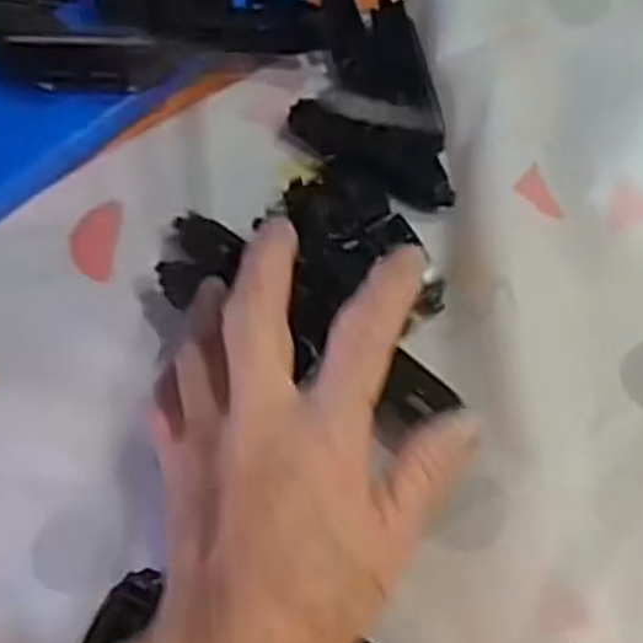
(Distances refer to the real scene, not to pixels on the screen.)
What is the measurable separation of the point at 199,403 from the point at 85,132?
0.527 feet

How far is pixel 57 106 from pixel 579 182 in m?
0.228

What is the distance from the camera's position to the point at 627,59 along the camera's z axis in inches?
15.86

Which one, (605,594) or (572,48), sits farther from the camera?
(572,48)

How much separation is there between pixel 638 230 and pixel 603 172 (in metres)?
0.030

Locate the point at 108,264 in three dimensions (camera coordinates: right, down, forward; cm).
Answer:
(-9.0, -2.2, 40.1)

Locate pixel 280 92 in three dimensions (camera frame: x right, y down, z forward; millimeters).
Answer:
(-17, -102, 427)

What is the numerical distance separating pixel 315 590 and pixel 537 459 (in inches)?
4.43

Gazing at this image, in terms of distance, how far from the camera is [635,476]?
1.092 feet

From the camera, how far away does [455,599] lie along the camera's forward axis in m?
0.310

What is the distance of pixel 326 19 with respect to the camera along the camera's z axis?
410mm

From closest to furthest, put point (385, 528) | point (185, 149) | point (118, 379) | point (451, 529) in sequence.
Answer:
point (385, 528) → point (451, 529) → point (118, 379) → point (185, 149)

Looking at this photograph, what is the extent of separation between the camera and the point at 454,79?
0.402 m

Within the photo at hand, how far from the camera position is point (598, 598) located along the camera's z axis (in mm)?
310

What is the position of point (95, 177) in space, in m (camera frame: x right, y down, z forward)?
(-0.098, -0.061, 0.418)

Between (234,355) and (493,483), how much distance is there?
0.108m

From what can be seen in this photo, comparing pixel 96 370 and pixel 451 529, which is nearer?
pixel 451 529

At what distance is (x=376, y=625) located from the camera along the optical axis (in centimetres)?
31.2

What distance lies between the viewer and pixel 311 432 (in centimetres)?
28.2

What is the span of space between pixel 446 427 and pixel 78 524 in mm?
151

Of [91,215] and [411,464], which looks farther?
[91,215]

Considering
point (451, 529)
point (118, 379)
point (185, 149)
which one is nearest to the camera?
point (451, 529)

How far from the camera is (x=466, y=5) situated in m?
0.412
